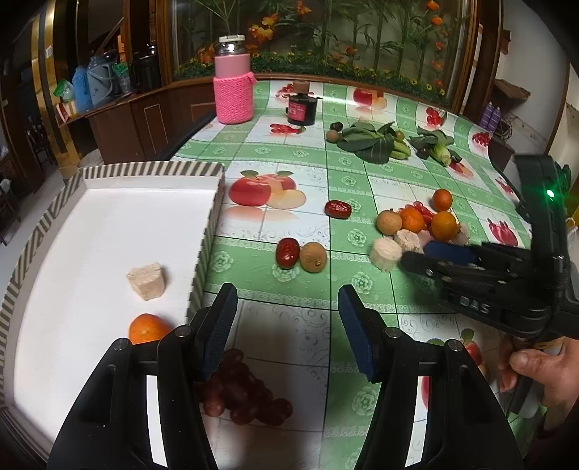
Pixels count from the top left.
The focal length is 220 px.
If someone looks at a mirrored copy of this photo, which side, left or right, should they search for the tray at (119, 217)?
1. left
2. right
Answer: 2. right
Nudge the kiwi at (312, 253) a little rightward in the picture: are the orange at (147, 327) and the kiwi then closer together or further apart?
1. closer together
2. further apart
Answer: 2. further apart
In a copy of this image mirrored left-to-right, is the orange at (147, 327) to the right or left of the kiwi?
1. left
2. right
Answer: 2. right
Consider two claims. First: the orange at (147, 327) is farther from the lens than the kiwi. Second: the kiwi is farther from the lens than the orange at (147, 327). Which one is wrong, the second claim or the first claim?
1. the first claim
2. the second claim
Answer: 1. the first claim
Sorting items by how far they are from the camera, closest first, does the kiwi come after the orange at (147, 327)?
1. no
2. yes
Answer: 2. yes
